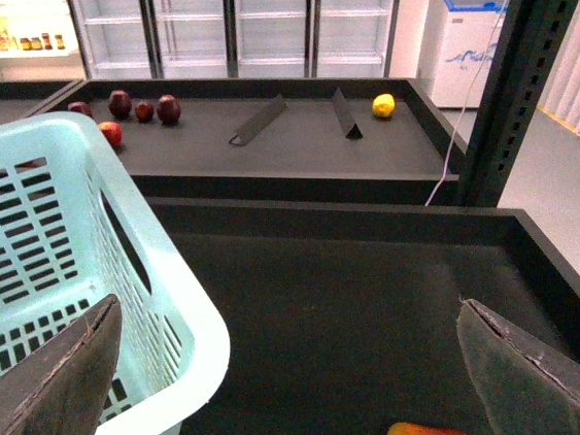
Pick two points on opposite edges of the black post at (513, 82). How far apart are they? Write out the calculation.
Physical span ≈ 8.3 cm
Edge pixels: (489, 73), (540, 93)
Span in the image = √((540 - 489)² + (93 - 73)²) = 55 px
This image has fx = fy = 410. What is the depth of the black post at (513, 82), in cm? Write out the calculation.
Distance from the camera = focal length · physical span / span in the image = 410 · 8.3 / 55 = 61.9 cm
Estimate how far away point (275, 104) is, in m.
1.35
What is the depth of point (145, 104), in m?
1.29
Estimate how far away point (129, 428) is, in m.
0.17
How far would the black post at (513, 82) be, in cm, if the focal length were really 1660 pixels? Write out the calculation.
Distance from the camera = focal length · physical span / span in the image = 1660 · 8.3 / 55 = 250.5 cm
